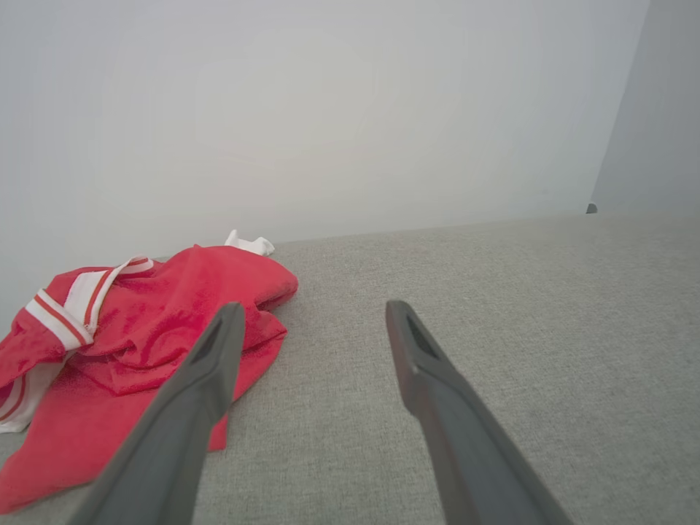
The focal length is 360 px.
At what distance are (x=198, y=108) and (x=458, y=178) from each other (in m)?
0.438

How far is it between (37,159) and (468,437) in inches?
26.28

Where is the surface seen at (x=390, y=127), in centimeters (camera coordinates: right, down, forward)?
(6.3, -21.4, 56.8)

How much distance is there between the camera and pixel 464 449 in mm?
64

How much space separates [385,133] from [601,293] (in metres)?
0.382

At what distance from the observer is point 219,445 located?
8.23 inches

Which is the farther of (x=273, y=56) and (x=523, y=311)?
(x=273, y=56)

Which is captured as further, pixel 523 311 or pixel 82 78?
pixel 82 78

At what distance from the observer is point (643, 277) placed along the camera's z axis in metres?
0.320

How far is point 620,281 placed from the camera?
1.038 ft

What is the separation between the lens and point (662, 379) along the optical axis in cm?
23.5

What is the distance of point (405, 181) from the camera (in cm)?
62.4

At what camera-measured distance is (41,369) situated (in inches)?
8.87

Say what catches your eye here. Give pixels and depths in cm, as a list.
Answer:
- garment (147, 343): 22.7 cm

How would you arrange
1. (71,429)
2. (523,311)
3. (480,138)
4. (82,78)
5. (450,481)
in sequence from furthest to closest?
(480,138)
(82,78)
(523,311)
(71,429)
(450,481)

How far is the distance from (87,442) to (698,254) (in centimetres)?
51.2

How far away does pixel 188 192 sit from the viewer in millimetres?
558

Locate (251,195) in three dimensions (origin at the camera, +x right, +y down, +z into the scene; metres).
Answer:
(-0.162, -0.111, 0.580)
